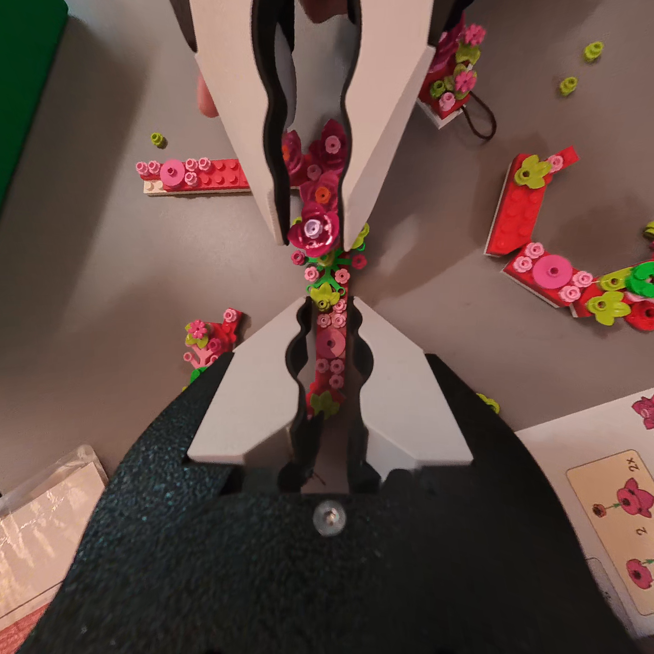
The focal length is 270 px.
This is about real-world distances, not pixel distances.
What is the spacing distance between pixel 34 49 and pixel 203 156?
130mm

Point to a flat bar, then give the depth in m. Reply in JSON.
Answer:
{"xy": [198, 177], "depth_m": 0.161}

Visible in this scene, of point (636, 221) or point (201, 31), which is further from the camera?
point (636, 221)

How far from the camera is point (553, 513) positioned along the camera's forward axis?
54 mm

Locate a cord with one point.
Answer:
(494, 121)

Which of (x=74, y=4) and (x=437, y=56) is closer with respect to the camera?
(x=437, y=56)

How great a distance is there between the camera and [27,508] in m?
0.173

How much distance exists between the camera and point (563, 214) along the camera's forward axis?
14.2 centimetres

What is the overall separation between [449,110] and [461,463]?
0.550 feet

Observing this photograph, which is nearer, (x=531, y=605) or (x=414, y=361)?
(x=531, y=605)

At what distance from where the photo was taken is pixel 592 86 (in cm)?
14.2

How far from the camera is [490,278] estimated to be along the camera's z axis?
146 millimetres

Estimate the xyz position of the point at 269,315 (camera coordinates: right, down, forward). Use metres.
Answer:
(-0.034, -0.007, 0.161)

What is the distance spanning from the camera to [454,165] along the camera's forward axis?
0.493 ft

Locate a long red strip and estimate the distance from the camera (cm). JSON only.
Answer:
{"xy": [330, 345], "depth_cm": 14.6}

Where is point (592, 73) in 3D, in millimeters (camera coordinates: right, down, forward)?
(138, -131, 142)

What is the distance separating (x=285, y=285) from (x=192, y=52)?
0.161 m

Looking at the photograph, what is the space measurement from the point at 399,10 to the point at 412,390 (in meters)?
0.102

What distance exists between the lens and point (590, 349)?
0.139 metres

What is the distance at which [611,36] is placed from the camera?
14.2 cm
